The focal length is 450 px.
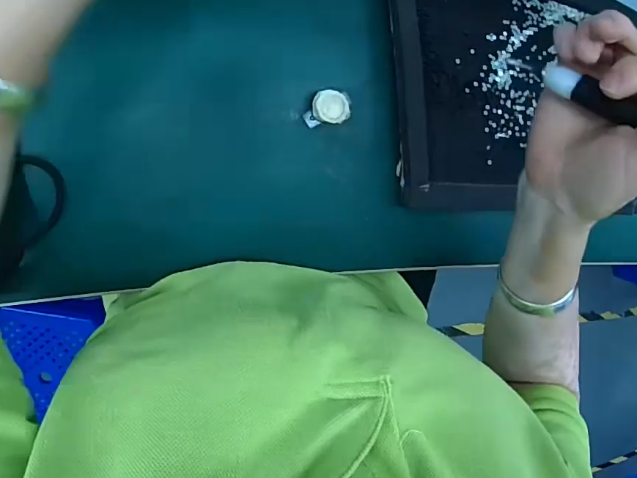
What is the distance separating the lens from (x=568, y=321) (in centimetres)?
29.3

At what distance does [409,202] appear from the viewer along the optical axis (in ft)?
1.167

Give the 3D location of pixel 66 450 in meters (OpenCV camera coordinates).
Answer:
(-0.102, 0.086, 0.150)

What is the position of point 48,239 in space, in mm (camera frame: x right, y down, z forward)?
(-205, -7, 303)

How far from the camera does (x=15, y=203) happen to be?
29.2 centimetres

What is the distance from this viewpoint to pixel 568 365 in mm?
306

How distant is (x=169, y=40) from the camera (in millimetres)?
308

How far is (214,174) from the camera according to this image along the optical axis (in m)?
0.333

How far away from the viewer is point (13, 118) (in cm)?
16.0

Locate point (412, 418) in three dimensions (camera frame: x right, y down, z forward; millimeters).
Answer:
(49, 83, 203)

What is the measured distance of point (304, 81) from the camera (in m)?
0.339

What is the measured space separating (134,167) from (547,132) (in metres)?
0.281

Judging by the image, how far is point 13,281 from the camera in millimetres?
295
